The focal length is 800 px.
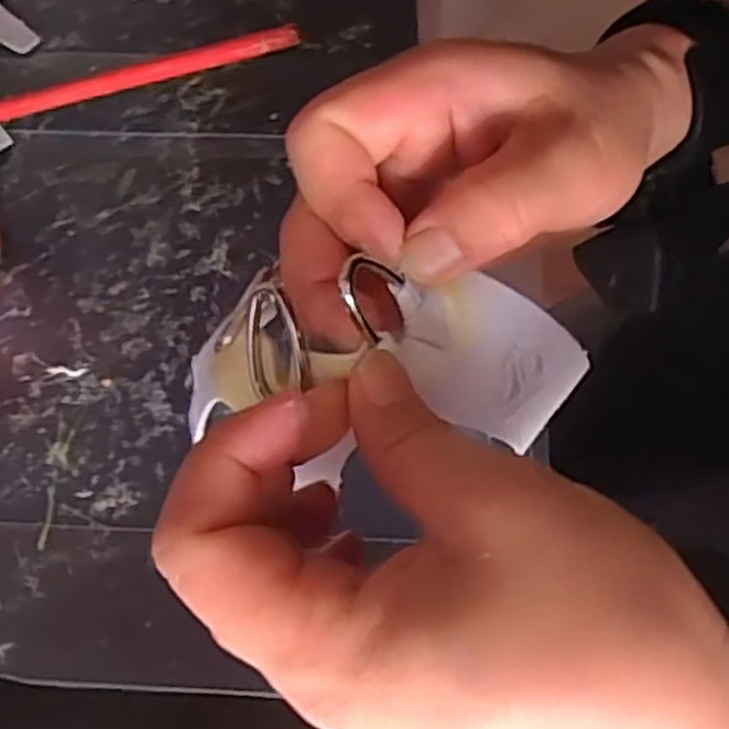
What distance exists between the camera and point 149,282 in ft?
1.085

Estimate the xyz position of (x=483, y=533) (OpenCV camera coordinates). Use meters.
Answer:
(0.022, 0.031, 0.146)

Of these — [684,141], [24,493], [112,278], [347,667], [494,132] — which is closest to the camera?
[347,667]

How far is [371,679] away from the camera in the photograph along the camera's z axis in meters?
0.139

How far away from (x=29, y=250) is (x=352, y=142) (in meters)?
0.199

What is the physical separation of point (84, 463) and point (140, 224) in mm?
104

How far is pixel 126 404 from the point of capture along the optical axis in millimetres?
311

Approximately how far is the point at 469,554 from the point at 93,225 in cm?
25.5

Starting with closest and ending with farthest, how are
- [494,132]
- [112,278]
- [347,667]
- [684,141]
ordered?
[347,667]
[494,132]
[684,141]
[112,278]

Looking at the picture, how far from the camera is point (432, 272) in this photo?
19.8 centimetres

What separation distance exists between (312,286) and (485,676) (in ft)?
0.324

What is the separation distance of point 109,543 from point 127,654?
42mm

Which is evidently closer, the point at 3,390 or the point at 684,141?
the point at 684,141

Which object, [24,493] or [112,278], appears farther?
[112,278]

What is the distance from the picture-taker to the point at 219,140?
35.6cm

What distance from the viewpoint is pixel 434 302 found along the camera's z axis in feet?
0.653

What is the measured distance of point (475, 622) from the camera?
139mm

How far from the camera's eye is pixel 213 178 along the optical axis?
0.346 metres

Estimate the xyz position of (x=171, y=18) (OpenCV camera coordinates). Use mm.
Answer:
(-92, -166, 384)

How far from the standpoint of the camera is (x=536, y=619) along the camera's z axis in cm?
13.7

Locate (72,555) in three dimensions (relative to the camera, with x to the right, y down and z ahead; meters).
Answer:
(-0.105, 0.069, 0.288)

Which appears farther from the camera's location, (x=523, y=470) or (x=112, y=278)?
(x=112, y=278)

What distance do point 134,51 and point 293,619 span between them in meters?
0.322
